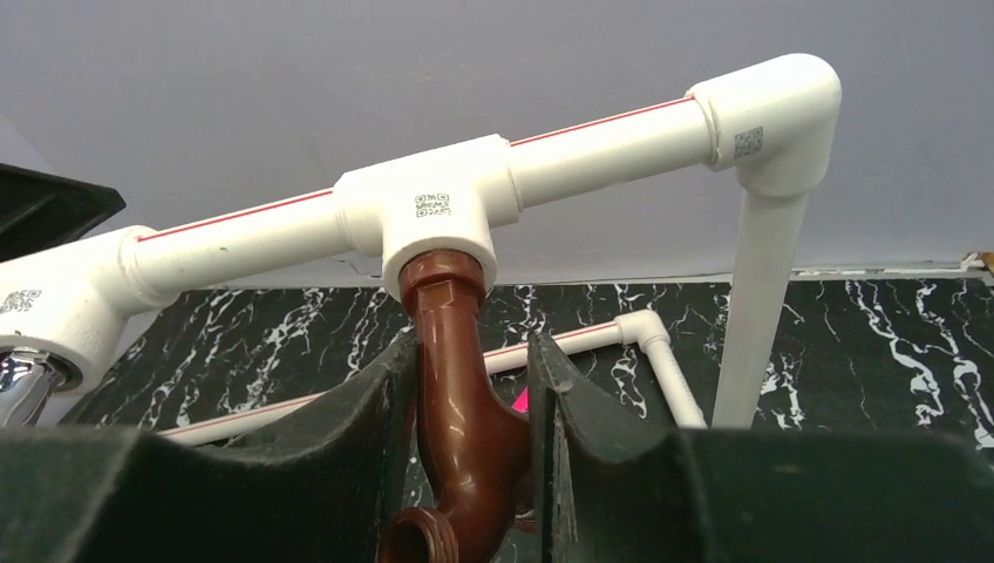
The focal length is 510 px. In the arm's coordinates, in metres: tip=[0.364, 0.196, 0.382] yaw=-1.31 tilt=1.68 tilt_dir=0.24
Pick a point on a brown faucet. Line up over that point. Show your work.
Brown faucet: pixel (470, 428)
Going straight down, the gripper lands at: (471, 346)
Offset right in the picture ≈ 0.001 m
Offset up in the picture ≈ -0.029 m
Picture right, in the arm's axes = (cos(yaw), sin(yaw)) = (cos(-1.31), sin(-1.31)) = (0.258, -0.966)
Picture up, in the arm's axes = (-sin(yaw), cos(yaw)) = (0.966, 0.258)
Move = offset right × picture right + offset up × picture up = 0.001 × (0.258, -0.966) + (-0.029) × (0.966, 0.258) = (-0.028, -0.008) m
Target = tip + move = (0.364, 0.196) + (-0.028, -0.008) = (0.336, 0.188) m
Length of the move = √((-0.028)² + (-0.008)²) = 0.029 m
Lined up before the move (within 0.02 m)? 0.029 ≥ 0.02, so no
